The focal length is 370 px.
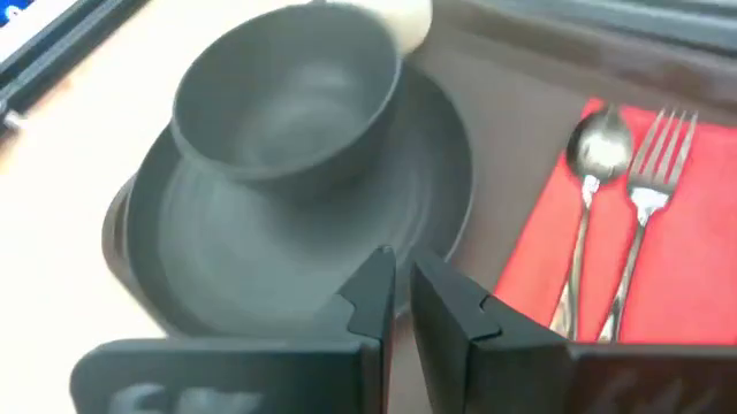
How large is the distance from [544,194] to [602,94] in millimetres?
96

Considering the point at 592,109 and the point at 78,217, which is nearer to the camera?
the point at 592,109

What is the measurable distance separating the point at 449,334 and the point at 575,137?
23.0 cm

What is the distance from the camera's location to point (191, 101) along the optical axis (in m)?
0.25

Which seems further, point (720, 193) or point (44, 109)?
point (44, 109)

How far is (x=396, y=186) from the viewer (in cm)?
26.7

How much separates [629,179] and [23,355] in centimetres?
44.4

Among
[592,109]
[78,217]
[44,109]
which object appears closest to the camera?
[592,109]

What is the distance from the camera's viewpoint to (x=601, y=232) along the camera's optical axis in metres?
0.22

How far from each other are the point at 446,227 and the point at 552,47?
17.9 cm

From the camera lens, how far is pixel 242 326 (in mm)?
234

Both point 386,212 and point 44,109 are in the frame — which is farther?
point 44,109

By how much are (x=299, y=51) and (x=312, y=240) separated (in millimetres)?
142

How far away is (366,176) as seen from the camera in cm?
27.4

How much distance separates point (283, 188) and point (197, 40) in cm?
29.1

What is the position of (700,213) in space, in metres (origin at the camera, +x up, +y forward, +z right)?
(-0.004, 0.210, 0.189)

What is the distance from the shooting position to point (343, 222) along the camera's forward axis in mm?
264

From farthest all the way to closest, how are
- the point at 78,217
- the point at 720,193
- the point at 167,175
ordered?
1. the point at 78,217
2. the point at 167,175
3. the point at 720,193

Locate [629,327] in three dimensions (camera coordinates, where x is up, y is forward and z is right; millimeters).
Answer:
(-64, 196, 139)

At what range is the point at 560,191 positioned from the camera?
240mm

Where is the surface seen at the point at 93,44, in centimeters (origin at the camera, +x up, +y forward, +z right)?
(19.3, 44.0, -32.6)

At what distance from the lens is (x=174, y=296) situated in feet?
0.81

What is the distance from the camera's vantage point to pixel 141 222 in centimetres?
27.0
